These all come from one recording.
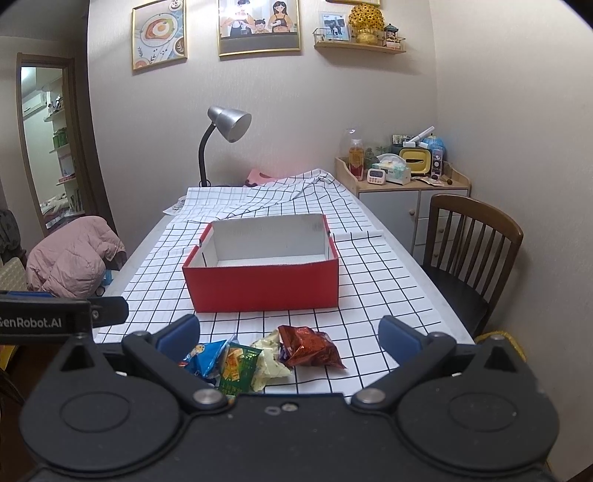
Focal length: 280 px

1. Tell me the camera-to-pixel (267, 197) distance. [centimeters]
About 110.4 centimetres
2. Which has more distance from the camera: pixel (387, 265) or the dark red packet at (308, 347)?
Pixel (387, 265)
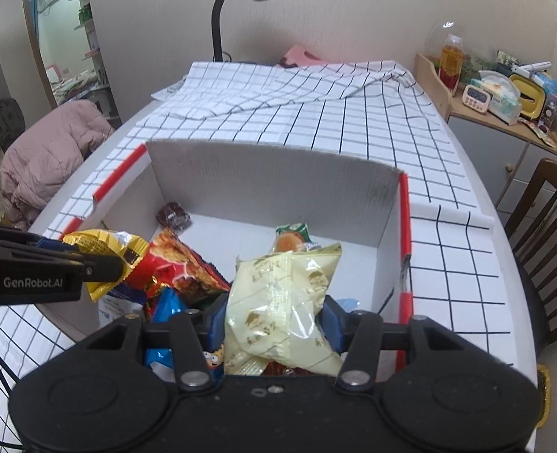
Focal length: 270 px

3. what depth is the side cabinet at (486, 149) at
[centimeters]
About 55.4 centimetres
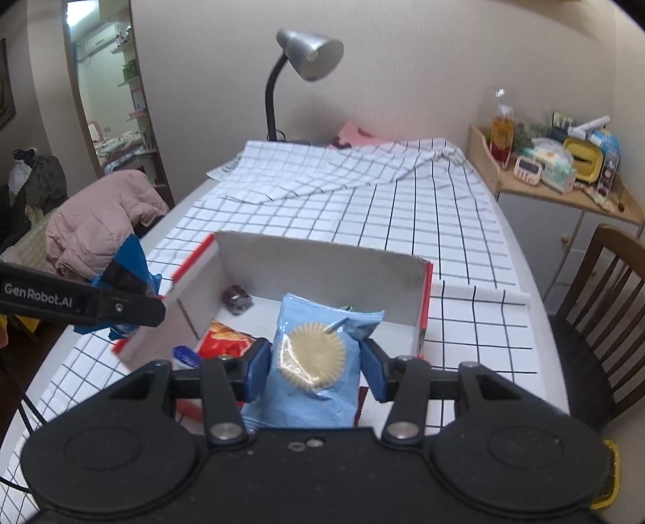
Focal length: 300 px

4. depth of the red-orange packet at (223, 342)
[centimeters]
About 29.8 centimetres
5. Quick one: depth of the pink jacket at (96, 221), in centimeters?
About 84.6 centimetres
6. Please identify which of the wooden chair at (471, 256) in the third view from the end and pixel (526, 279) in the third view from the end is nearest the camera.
Pixel (526, 279) in the third view from the end
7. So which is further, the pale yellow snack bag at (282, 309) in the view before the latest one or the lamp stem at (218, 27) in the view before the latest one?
The lamp stem
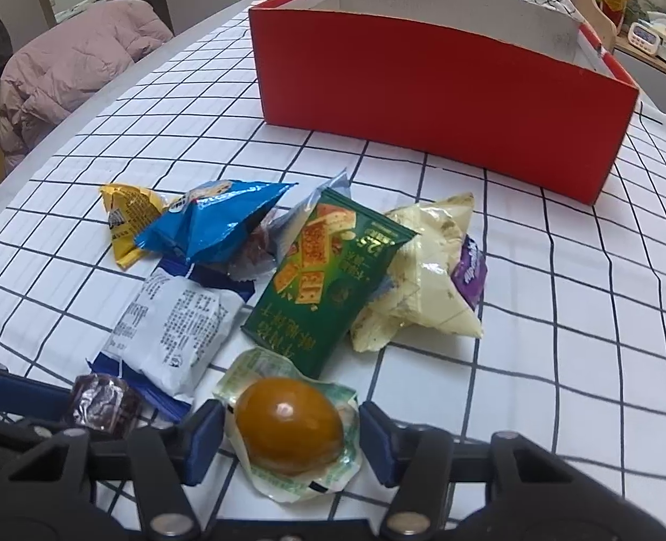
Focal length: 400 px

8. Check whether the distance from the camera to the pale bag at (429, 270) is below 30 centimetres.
Yes
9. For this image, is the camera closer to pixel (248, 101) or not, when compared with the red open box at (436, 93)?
No
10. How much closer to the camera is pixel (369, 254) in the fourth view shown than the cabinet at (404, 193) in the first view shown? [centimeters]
91.5 centimetres
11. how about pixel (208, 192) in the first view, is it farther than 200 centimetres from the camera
No
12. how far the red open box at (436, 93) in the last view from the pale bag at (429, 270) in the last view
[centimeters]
About 14.7 centimetres
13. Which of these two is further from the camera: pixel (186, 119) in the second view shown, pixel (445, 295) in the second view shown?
Pixel (186, 119) in the second view shown
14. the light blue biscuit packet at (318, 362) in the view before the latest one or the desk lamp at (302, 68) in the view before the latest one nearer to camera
The light blue biscuit packet
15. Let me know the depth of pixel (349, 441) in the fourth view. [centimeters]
About 13.3 centimetres
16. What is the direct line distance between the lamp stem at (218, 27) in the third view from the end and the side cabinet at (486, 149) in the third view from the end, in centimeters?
About 82.8 centimetres
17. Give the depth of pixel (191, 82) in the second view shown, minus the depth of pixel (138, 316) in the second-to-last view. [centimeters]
54.0 centimetres
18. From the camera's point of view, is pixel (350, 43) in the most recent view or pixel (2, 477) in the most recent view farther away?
Pixel (350, 43) in the most recent view
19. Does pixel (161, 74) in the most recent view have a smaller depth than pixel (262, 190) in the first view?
Yes
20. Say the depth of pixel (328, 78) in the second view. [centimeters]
About 63.4 centimetres
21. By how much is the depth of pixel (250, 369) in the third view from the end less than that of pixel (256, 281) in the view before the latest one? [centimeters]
30.3 centimetres
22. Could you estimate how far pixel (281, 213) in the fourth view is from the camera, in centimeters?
About 25.6 centimetres
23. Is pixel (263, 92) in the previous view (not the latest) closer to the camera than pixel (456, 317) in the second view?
No
